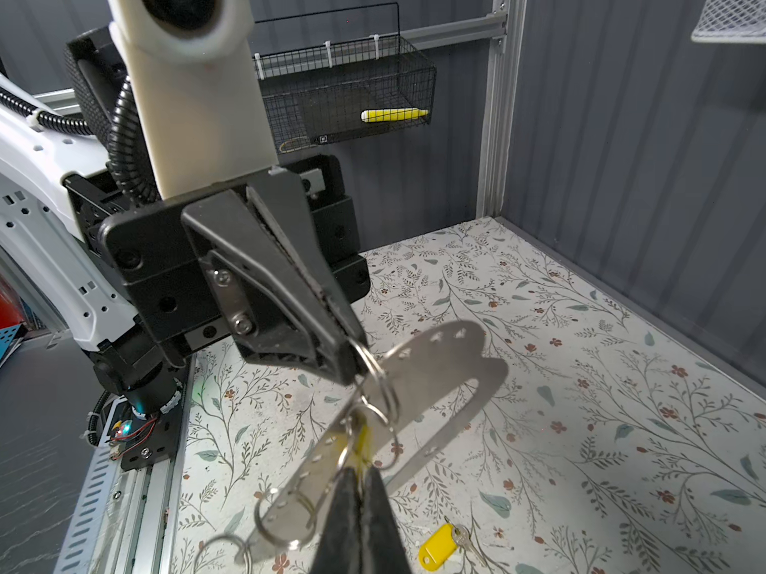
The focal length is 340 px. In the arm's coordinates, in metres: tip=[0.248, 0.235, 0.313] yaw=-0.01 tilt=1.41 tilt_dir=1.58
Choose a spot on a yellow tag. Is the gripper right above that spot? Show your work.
Yellow tag: at (437, 548)
Spot straight below the gripper: below the image
Offset right in the image ≈ 0.049 m
Offset up in the image ≈ 0.087 m
Image right, in the arm's axes = (cos(yaw), sin(yaw)) = (cos(-0.01), sin(-0.01)) = (1.000, -0.010)
Image up, in the arm's axes = (-sin(yaw), cos(yaw)) = (0.010, 1.000)
Move = offset right × image right + offset up × image up = 0.049 × (1.000, -0.010) + 0.087 × (0.010, 1.000) = (0.050, 0.087) m
New position = tip + move = (0.248, 0.235) + (0.050, 0.087) = (0.298, 0.322) m
Distance to move = √(0.050² + 0.087²) = 0.100 m
Lined up (within 0.02 m)? 0.100 ≥ 0.02, so no
